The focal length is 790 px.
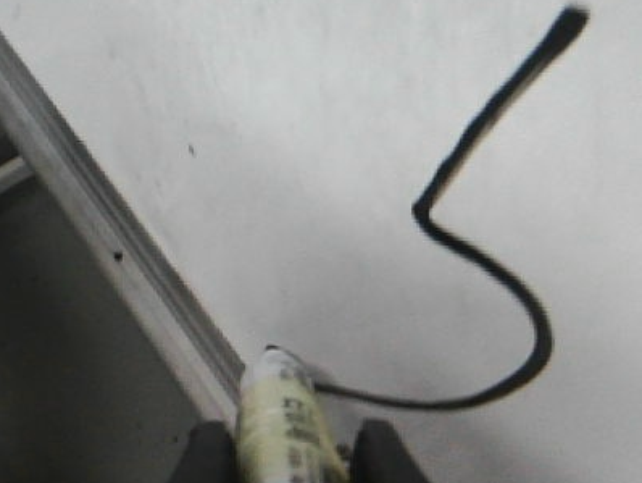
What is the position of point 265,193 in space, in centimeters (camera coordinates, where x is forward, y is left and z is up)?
(19.7, 1.4, 1.2)

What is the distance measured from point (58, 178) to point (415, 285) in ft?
0.411

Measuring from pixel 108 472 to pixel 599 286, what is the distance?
110.0 centimetres

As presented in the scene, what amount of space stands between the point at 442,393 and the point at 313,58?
8.1cm

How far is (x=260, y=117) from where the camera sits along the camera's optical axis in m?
0.196

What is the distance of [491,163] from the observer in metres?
0.161

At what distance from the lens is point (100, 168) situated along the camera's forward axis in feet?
0.772

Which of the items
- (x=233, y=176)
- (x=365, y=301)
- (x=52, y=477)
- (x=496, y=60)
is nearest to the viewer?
(x=496, y=60)

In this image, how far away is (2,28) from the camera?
0.260 meters

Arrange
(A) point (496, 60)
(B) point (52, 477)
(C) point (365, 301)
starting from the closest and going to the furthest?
(A) point (496, 60), (C) point (365, 301), (B) point (52, 477)

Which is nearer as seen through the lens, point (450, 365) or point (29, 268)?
point (450, 365)

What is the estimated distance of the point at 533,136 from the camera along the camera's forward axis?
0.509 feet

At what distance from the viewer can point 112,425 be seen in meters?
1.164

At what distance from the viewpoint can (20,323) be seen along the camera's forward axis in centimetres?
123.9

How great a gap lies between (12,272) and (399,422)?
121.1 centimetres

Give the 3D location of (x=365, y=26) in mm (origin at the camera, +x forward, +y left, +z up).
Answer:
(175, -10, 47)

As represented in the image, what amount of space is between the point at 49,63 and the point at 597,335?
18.2 centimetres

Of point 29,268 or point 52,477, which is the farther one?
point 29,268

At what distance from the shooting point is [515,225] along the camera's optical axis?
15.9 centimetres

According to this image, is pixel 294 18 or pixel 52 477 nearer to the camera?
pixel 294 18

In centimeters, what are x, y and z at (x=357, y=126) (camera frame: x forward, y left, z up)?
(17.9, -0.8, 2.6)

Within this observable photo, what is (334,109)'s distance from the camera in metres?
0.183

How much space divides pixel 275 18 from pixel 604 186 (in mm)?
87
